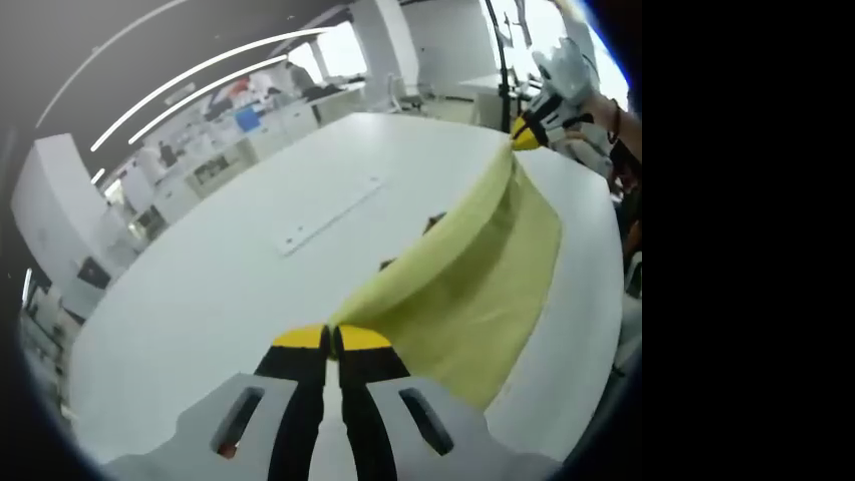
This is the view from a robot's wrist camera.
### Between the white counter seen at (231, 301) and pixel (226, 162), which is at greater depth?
Looks like pixel (226, 162).

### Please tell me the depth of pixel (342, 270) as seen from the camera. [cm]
Depth: 31.4 cm.

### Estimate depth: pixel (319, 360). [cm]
Around 7.8 cm.

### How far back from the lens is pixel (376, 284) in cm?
Maybe 13.5 cm.

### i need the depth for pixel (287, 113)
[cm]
About 196.3 cm.

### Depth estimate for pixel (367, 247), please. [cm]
I'd estimate 33.0 cm.

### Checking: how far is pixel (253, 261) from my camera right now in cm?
Around 39.7 cm.

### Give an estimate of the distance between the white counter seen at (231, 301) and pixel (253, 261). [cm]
9.2 cm or so.

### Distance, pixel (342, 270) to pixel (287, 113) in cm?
Best guess: 219.3 cm.

